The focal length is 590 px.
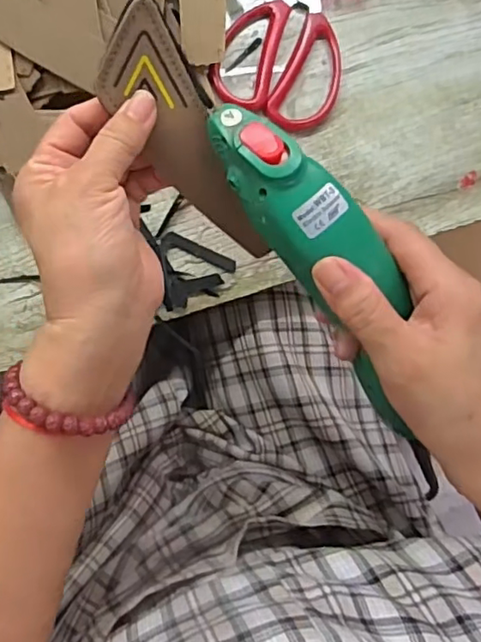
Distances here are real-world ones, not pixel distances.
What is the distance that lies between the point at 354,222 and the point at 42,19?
0.261 metres

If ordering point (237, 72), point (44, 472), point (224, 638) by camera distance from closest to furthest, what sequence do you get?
point (224, 638) → point (44, 472) → point (237, 72)

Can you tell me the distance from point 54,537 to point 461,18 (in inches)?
19.28

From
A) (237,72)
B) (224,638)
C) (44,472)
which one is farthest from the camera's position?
(237,72)

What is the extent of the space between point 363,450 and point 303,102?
0.267 metres

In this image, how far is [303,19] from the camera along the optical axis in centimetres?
45.1

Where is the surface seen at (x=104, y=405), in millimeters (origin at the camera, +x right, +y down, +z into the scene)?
(-65, 38, 275)

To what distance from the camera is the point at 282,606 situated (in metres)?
0.251

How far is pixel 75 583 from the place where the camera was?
0.404 metres

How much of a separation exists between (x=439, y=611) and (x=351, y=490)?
0.635ft

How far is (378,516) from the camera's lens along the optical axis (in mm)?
464

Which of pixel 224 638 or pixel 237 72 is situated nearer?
pixel 224 638

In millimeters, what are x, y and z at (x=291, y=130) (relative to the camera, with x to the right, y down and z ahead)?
(39, -152, 450)

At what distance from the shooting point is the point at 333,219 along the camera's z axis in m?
0.272

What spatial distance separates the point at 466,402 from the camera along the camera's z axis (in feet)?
0.903

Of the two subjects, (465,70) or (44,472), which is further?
(465,70)

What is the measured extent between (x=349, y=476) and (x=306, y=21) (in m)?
0.354

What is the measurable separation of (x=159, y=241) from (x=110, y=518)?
20.4cm

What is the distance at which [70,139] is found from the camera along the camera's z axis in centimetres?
27.3

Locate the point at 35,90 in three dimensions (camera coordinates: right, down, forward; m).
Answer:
(-0.142, -0.160, 0.374)

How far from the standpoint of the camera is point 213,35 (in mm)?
410

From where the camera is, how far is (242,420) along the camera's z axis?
476 millimetres
